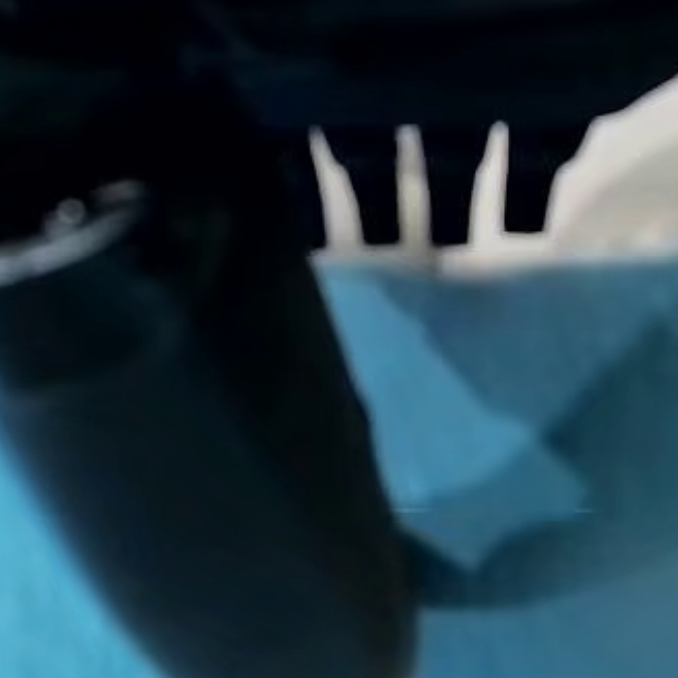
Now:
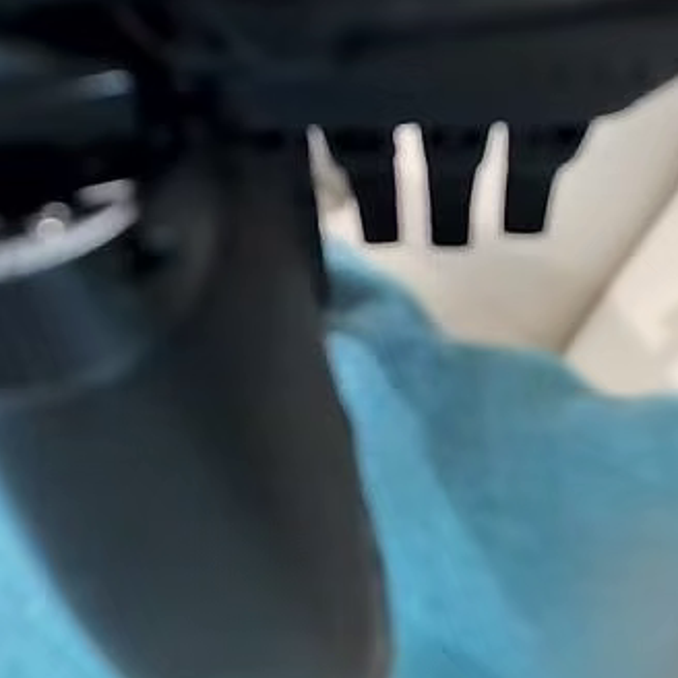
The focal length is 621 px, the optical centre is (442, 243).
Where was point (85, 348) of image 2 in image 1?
on the gripper
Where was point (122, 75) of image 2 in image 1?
on the gripper
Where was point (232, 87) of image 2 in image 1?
on the gripper
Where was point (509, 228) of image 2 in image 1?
on the gripper
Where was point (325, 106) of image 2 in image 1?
on the gripper
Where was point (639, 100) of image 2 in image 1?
on the gripper
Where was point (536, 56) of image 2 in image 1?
on the gripper
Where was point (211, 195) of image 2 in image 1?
on the gripper
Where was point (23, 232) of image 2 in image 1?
on the gripper
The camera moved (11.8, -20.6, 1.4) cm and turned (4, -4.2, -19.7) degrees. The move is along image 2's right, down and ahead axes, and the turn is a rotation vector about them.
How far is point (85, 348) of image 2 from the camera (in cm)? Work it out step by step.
Match in image 1: it moves with the camera, so can't triangulate
Estimated depth ~ 5.8 cm
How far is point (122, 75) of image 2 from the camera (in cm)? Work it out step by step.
Match in image 1: it moves with the camera, so can't triangulate
Estimated depth ~ 5.5 cm
